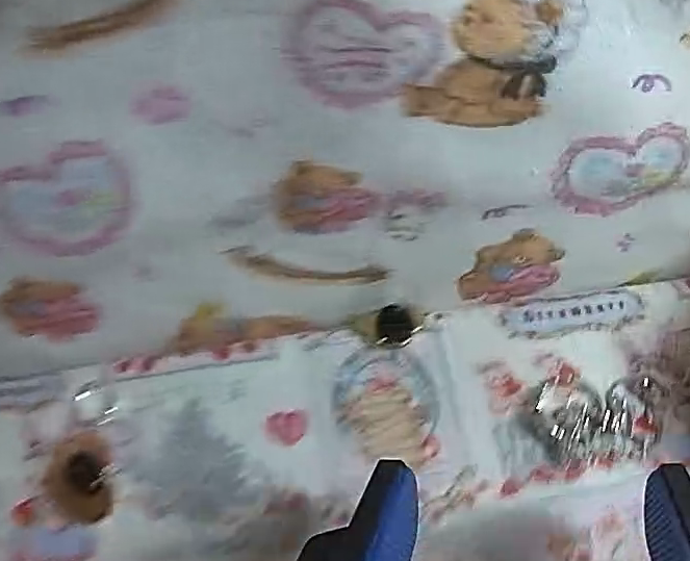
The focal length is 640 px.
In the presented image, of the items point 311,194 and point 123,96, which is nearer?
point 123,96

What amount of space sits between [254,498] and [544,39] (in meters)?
0.12

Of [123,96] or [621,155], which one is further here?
[621,155]

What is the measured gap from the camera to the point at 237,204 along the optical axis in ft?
0.47

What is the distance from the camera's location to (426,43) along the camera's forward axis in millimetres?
113

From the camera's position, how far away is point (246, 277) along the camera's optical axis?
16.5 cm

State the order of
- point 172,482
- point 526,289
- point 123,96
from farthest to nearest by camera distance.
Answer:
point 526,289, point 172,482, point 123,96

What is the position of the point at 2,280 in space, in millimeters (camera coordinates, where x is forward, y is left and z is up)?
(150, 91, 1)

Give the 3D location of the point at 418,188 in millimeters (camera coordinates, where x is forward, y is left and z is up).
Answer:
(144, -16, 21)

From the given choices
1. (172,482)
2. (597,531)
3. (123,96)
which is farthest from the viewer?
(172,482)

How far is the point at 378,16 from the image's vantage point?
0.11 metres

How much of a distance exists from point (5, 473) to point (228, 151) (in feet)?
0.37

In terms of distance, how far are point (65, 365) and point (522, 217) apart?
5.39 inches

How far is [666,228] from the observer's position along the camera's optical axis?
0.536 feet

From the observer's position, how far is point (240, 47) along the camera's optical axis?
111mm

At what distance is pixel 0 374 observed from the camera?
17.8 cm

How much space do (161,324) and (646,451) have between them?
136mm

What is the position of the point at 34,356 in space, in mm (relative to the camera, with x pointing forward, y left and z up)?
(177, 96, -21)

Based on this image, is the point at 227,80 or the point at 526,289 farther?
the point at 526,289

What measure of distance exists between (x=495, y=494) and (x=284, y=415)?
58 millimetres

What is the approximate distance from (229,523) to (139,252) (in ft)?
0.23

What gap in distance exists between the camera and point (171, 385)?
6.84 inches

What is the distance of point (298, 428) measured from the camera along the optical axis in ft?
0.54
